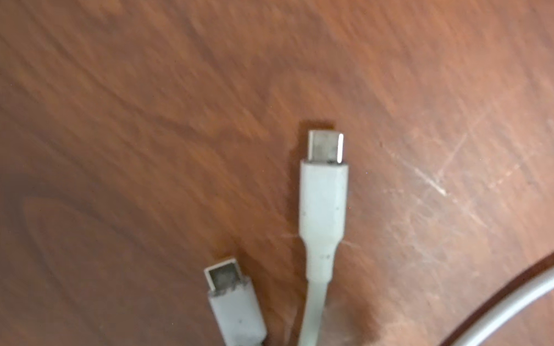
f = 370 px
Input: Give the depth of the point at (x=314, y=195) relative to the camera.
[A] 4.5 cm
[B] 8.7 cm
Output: [B] 8.7 cm
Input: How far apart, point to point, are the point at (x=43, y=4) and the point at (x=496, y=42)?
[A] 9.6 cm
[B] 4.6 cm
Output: [A] 9.6 cm
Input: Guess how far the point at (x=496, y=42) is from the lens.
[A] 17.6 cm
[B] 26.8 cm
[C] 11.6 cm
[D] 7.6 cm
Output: [D] 7.6 cm
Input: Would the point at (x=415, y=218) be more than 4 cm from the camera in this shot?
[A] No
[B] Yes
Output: [B] Yes
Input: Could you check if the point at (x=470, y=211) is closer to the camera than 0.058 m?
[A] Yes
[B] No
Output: [B] No
